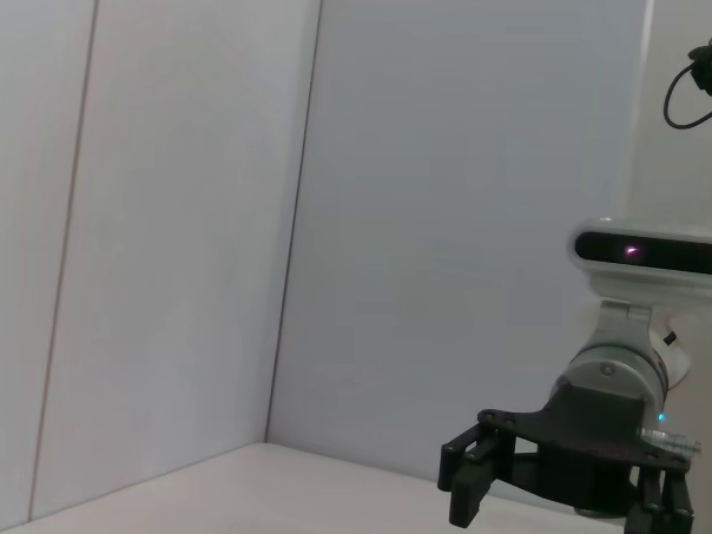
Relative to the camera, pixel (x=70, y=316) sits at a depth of 57 cm.
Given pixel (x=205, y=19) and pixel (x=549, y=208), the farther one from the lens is pixel (x=549, y=208).
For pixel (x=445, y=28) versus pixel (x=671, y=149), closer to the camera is pixel (x=445, y=28).
